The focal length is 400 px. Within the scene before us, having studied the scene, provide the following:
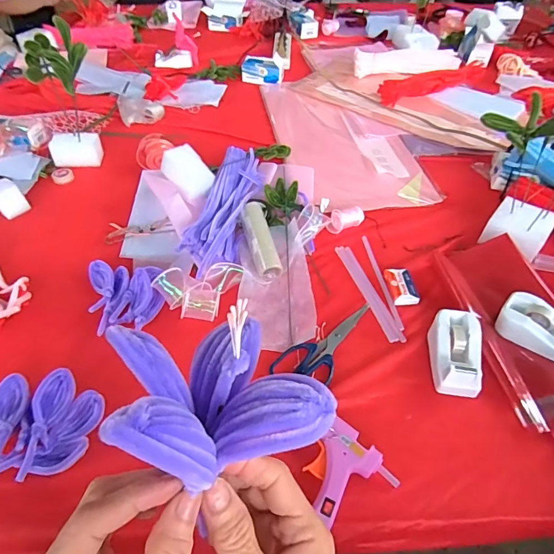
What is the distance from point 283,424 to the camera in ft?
0.543

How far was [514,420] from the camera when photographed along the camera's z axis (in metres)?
0.468

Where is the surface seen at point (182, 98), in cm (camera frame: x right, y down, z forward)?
(-23.3, -43.9, 99.1)

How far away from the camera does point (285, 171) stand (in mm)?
784

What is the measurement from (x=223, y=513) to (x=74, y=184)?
74.3 centimetres

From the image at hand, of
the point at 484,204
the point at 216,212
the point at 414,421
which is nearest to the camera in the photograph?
the point at 414,421

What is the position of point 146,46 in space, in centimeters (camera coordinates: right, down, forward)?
(-40.6, -71.5, 125.2)

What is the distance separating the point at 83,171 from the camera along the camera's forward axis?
2.618 ft

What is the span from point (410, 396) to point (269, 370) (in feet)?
0.569

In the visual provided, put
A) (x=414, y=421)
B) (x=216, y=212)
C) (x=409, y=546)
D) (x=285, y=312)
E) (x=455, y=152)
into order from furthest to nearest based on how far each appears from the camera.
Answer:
(x=455, y=152), (x=216, y=212), (x=285, y=312), (x=414, y=421), (x=409, y=546)

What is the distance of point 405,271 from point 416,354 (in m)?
0.135

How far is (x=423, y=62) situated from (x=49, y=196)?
39.32 inches

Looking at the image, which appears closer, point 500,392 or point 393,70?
point 500,392

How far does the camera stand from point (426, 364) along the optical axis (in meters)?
0.519

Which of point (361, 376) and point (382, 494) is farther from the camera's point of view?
point (361, 376)

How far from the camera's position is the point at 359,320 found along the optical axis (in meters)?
0.564

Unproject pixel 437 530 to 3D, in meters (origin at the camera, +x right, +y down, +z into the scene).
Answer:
(0.158, 0.250, 0.398)

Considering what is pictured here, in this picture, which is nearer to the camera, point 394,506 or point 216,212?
point 394,506

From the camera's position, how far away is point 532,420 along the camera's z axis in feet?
1.514

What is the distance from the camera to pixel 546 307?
510 millimetres

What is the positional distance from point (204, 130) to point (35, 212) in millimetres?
398

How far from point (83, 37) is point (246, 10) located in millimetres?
533

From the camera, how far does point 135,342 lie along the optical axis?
185 millimetres
